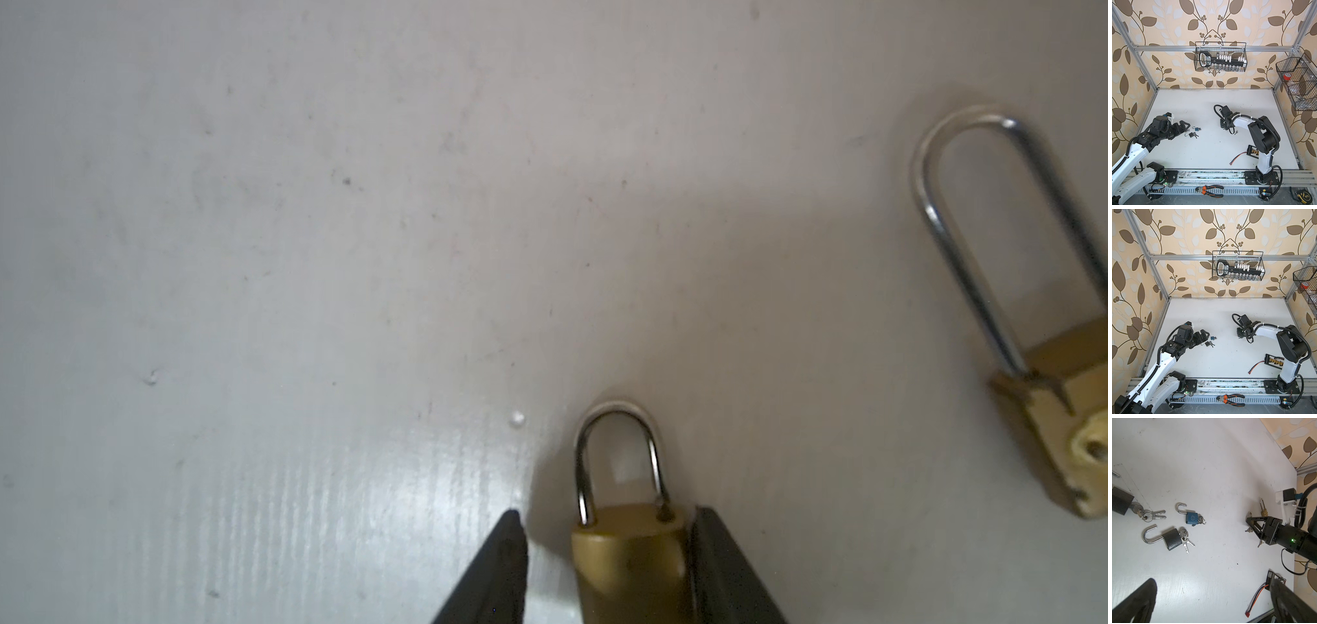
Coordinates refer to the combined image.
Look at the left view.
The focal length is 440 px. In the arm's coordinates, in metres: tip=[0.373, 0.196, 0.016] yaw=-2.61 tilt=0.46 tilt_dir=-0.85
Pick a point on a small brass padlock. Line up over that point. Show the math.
Small brass padlock: pixel (628, 580)
Where the gripper would land: (605, 533)
Error right in the image ≈ 0.006 m
Error up in the image ≈ -0.006 m
Image right, in the arm's axes = (cos(yaw), sin(yaw)) = (cos(-2.61), sin(-2.61)) = (-0.862, -0.507)
Image up, in the arm's axes = (-sin(yaw), cos(yaw)) = (0.507, -0.862)
Move = error right × image right + error up × image up = 0.006 × (-0.862, -0.507) + (-0.006) × (0.507, -0.862) = (-0.008, 0.002) m
New position = tip + move = (0.373, 0.196) + (-0.008, 0.002) = (0.365, 0.198) m
Length of the move = √((-0.008)² + 0.002²) = 0.008 m
Lined up already (within 0.02 m)? 0.008 < 0.02, so yes
